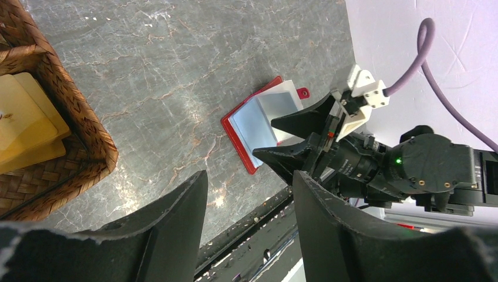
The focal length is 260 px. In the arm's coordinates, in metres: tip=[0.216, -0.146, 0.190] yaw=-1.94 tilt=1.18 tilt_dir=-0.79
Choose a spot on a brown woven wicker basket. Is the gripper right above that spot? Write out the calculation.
Brown woven wicker basket: at (39, 187)
Going straight down, the gripper lands at: (133, 173)
Offset right in the image ≈ -0.080 m
Offset up in the image ≈ -0.013 m
Image right, in the arm's axes = (cos(yaw), sin(yaw)) = (cos(-1.94), sin(-1.94)) = (-0.361, -0.933)
Image up, in the arm's axes = (-sin(yaw), cos(yaw)) = (0.933, -0.361)
Move = offset right × image right + offset up × image up = -0.080 × (-0.361, -0.933) + (-0.013) × (0.933, -0.361) = (0.017, 0.079) m
Goal = tip + move = (0.216, -0.146) + (0.017, 0.079) = (0.233, -0.067) m
Distance to move = √(0.017² + 0.079²) = 0.081 m
Lined up (within 0.02 m)? 0.081 ≥ 0.02, so no
